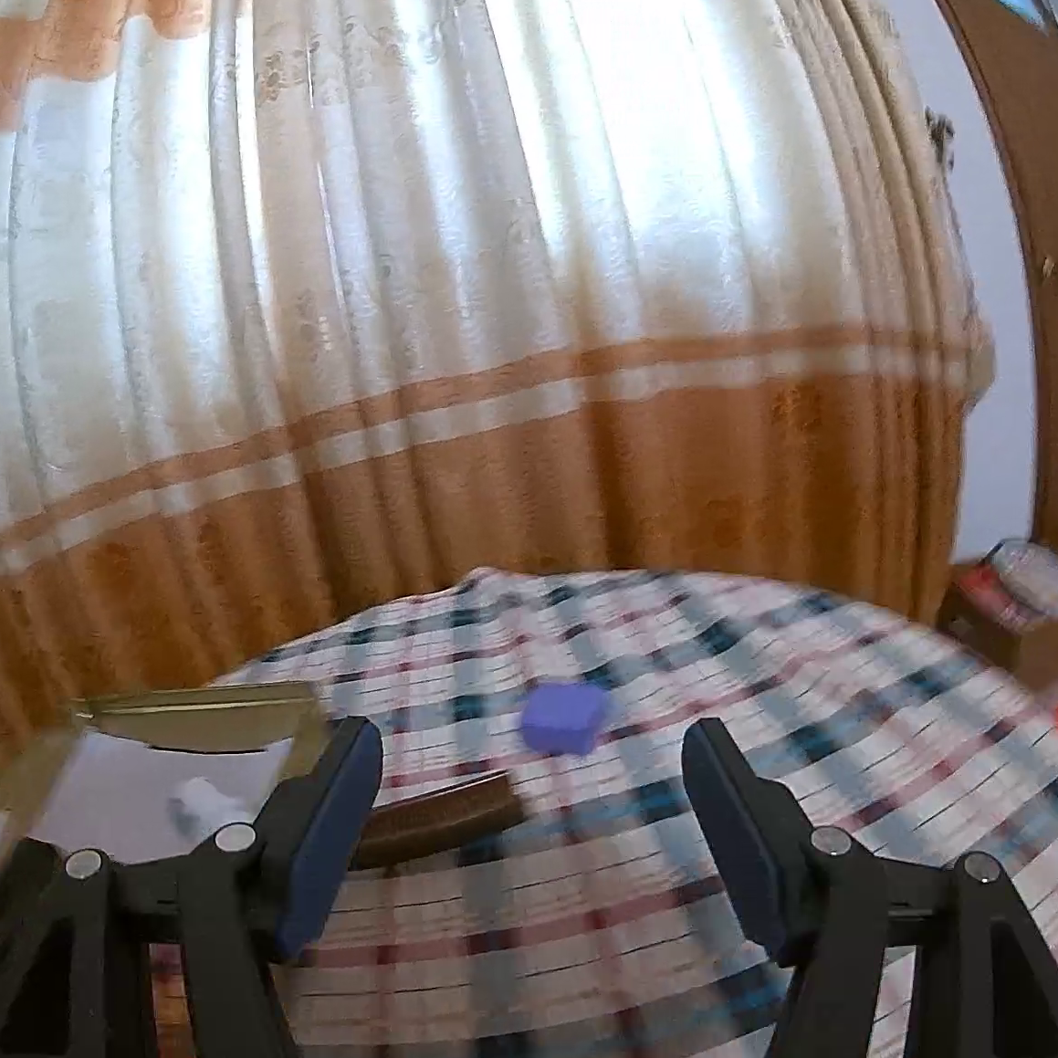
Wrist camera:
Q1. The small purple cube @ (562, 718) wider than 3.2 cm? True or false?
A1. True

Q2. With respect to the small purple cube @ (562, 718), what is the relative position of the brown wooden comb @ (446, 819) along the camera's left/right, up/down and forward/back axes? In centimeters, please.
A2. Left: 5.2 cm / down: 3.3 cm / back: 5.0 cm

